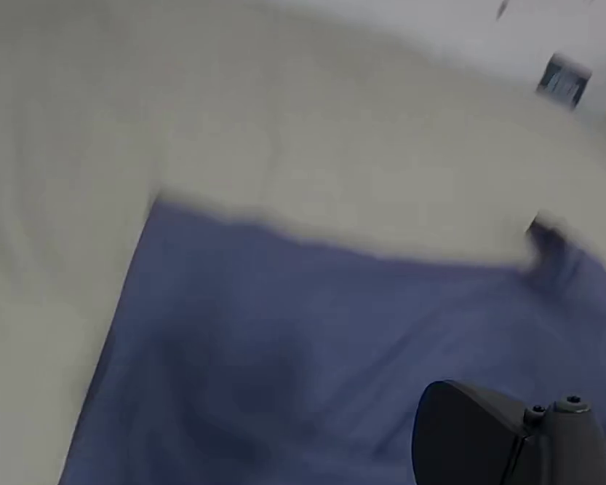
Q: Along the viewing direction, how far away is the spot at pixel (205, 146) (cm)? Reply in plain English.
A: In camera coordinates, the spot at pixel (205, 146) has a depth of 45.1 centimeters.
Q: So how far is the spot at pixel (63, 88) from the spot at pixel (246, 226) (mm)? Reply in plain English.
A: The real-world distance between the spot at pixel (63, 88) and the spot at pixel (246, 226) is approximately 312 millimeters.
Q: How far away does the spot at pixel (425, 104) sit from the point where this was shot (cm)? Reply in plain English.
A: From the viewpoint of this photo, the spot at pixel (425, 104) is 73.2 centimeters away.
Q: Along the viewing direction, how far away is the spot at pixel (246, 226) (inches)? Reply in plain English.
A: Measured from the camera, the spot at pixel (246, 226) is 15.4 inches away.
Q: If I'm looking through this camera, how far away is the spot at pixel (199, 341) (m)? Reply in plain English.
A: Seen from the camera, the spot at pixel (199, 341) lies at a depth of 0.302 meters.
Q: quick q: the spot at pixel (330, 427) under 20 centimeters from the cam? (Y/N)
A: N.
